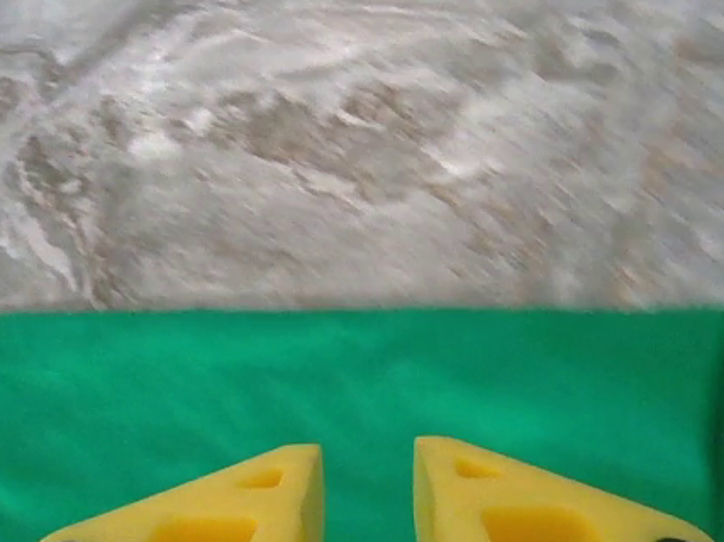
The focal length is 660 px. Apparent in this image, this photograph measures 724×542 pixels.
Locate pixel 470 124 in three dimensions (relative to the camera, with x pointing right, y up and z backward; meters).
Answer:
(0.035, 0.048, -0.214)

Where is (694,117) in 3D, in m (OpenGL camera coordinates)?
(0.090, 0.042, -0.176)

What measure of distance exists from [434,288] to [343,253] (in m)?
0.04

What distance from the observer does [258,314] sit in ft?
0.80

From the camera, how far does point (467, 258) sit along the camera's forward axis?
206 mm

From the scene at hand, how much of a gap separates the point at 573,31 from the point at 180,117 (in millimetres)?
179

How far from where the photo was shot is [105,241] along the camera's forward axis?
0.31 m

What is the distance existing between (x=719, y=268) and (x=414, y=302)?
0.09 metres

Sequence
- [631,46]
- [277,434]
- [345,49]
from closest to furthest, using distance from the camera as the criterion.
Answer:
[631,46]
[277,434]
[345,49]

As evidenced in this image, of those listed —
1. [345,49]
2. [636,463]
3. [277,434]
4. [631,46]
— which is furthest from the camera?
[345,49]

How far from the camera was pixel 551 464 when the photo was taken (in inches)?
6.95

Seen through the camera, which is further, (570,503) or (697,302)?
(697,302)

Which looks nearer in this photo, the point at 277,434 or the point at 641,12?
the point at 641,12

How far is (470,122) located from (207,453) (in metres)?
0.15

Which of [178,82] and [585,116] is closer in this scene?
[585,116]

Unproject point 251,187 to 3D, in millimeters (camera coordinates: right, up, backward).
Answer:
(-44, 34, -264)

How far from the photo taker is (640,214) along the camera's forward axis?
0.18 metres

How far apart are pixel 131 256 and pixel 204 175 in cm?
5.2

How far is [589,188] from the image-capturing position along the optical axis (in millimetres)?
188

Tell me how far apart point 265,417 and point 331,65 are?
13.4 centimetres

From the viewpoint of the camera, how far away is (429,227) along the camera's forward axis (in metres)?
0.21

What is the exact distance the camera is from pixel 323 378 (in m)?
0.22

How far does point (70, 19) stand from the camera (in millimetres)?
375
